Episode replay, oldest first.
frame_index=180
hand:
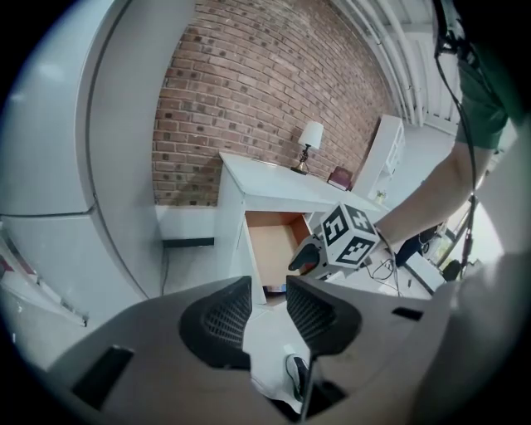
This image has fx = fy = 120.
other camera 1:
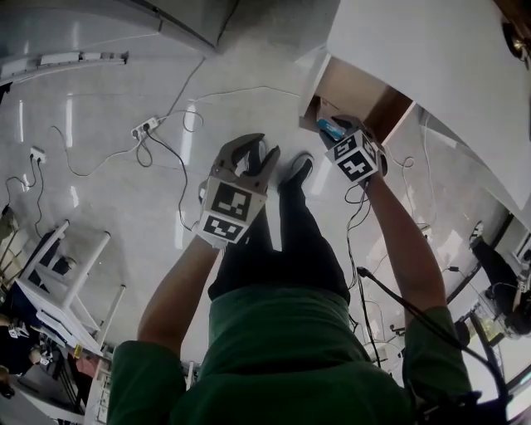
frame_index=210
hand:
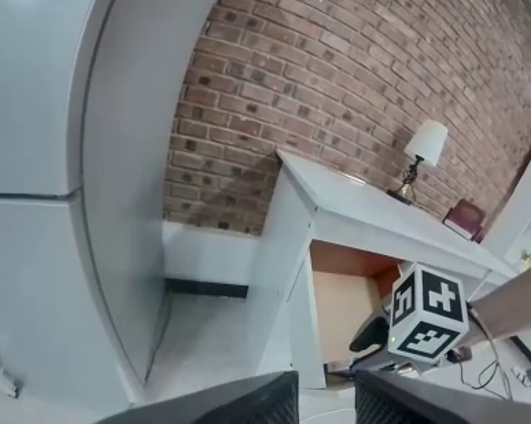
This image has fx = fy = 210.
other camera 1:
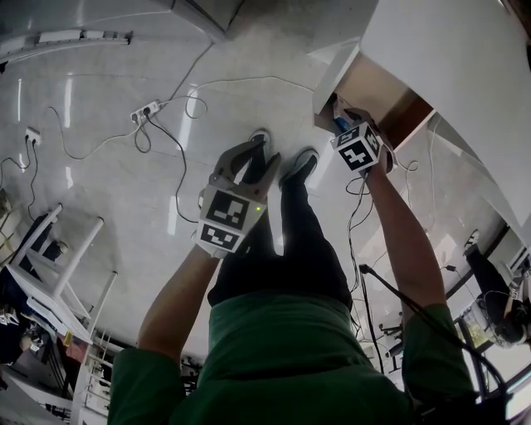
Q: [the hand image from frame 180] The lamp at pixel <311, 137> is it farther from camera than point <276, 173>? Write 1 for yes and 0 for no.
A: 1
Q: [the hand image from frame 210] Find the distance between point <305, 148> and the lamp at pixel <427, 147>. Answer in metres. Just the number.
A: 0.51
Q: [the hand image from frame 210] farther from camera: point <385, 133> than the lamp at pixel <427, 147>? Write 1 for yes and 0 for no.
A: 1
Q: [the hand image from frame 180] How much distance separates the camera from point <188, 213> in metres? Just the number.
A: 0.78
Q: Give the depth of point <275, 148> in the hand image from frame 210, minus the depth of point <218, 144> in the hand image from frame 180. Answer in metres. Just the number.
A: 0.16
